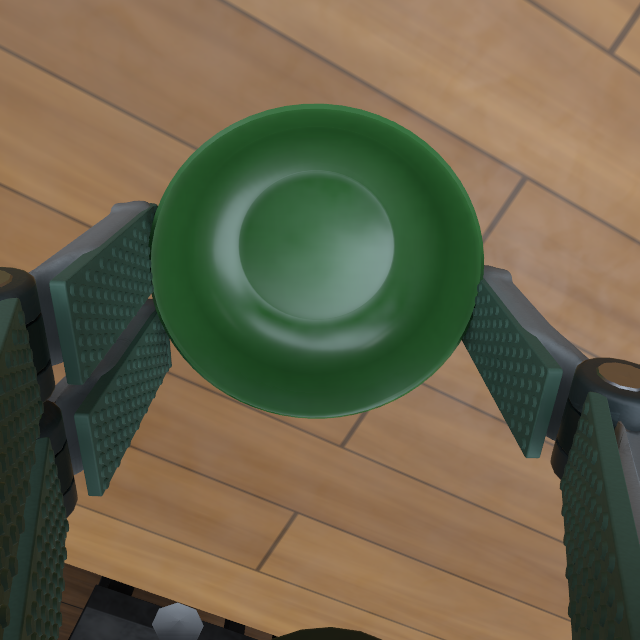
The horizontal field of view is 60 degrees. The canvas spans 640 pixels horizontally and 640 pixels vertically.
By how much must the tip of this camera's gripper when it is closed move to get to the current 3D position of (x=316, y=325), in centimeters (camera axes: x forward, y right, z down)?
(4.2, 0.0, 0.3)

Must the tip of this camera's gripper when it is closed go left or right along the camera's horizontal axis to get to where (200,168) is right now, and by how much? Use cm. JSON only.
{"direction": "left", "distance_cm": 3.4}

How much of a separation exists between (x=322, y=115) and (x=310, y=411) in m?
0.10

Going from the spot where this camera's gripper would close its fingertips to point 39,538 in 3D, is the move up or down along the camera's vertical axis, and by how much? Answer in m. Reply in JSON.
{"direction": "down", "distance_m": 0.040}

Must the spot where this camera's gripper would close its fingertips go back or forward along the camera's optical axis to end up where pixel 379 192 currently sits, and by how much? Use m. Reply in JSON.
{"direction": "forward", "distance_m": 0.019}

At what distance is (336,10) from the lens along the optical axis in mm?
350

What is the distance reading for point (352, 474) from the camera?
1.686 feet

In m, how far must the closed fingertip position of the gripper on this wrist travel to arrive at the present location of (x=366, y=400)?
0.04

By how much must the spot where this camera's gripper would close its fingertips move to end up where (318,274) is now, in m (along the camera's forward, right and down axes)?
(0.033, 0.001, -0.017)

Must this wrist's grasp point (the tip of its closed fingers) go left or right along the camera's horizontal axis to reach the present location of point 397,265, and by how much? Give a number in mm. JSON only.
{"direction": "right", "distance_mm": 31}

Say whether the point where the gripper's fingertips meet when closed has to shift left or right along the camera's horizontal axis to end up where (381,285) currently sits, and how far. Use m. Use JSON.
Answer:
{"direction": "right", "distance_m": 0.025}

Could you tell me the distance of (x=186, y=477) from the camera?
0.52 m

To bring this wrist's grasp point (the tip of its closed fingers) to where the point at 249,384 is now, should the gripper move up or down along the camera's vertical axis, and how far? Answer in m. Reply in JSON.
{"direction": "down", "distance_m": 0.024}

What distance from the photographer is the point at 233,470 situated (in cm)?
51.3

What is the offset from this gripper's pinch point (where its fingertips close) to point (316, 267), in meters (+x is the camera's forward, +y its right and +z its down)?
(0.032, 0.000, -0.019)

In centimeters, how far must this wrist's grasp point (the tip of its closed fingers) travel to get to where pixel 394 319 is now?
4.7

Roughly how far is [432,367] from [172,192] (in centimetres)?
10.2

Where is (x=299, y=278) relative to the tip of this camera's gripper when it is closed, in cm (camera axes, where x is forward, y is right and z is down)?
(3.4, -0.6, -1.5)

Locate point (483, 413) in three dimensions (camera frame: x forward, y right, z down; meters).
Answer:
(0.482, 0.142, 0.081)

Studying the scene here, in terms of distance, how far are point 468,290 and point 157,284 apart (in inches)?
3.94
